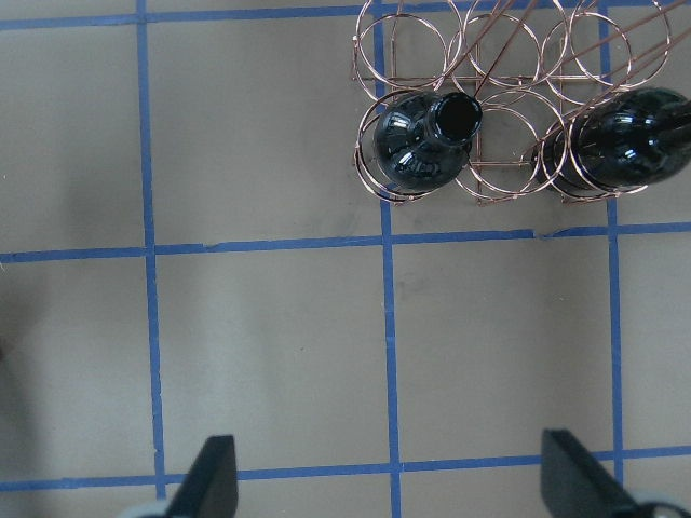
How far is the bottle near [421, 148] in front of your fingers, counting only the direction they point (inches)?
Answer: 7.5 in
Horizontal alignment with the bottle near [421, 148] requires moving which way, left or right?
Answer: right
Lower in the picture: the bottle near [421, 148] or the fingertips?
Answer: the fingertips
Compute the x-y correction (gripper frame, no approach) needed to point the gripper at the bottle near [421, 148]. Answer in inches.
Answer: right by 1.5 in, up by 4.4 in
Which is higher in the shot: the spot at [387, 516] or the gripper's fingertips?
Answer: the gripper's fingertips
